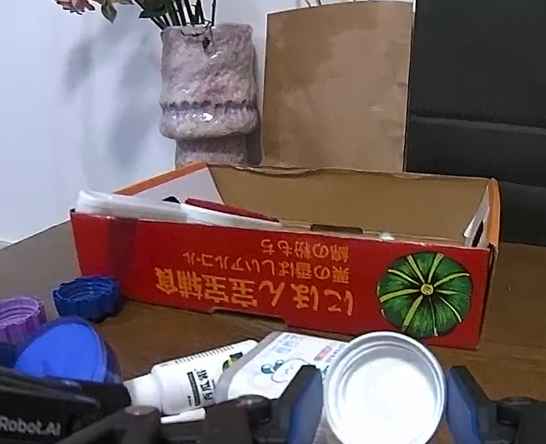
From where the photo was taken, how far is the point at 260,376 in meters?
0.219

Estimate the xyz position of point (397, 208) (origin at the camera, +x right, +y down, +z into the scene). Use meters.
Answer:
(0.128, -0.014, 0.519)

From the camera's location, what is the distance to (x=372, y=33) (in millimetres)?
571

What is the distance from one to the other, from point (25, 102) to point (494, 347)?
3.278 ft

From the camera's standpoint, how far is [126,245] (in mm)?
383

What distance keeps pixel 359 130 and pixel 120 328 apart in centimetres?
36.2

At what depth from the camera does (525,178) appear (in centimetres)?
48.1

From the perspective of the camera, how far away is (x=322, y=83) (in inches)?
23.97

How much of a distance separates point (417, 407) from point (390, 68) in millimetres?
497

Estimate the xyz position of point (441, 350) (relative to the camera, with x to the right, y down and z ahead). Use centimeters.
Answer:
(10.5, 8.1, 30.2)

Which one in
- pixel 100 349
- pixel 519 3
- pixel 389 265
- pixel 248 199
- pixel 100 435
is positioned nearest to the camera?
pixel 100 435

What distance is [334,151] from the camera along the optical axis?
0.608m

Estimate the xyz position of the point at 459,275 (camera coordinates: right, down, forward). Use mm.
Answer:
(109, 32, 287)

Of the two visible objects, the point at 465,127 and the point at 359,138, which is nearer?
the point at 465,127

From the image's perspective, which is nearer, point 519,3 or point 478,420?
point 478,420

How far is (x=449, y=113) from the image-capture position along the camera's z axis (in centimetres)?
50.7

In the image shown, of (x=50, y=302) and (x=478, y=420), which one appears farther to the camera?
(x=50, y=302)

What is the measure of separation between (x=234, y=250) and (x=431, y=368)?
0.712 feet

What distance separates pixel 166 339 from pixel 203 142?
0.362 meters

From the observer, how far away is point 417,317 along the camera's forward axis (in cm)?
30.6

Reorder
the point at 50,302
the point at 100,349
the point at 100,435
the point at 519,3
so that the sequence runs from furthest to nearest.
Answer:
1. the point at 519,3
2. the point at 50,302
3. the point at 100,349
4. the point at 100,435

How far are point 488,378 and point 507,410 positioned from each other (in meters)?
0.202

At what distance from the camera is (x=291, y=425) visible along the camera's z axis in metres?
0.097
